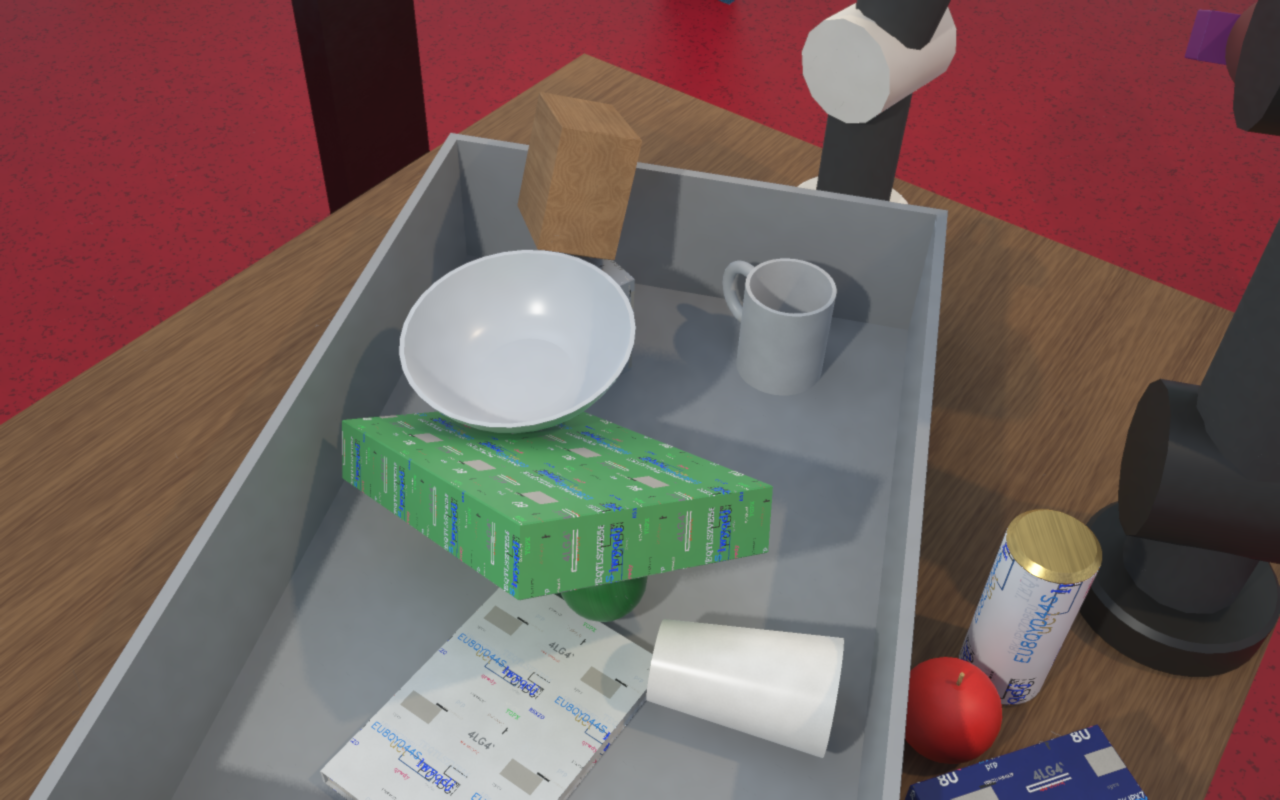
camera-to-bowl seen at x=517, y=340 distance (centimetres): 84.8
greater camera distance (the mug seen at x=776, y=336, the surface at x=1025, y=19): surface at x=1025, y=19
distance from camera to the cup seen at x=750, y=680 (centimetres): 68.8
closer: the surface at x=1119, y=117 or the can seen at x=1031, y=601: can seen at x=1031, y=601
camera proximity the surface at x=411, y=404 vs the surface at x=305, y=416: surface at x=305, y=416
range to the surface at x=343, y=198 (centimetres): 202.8
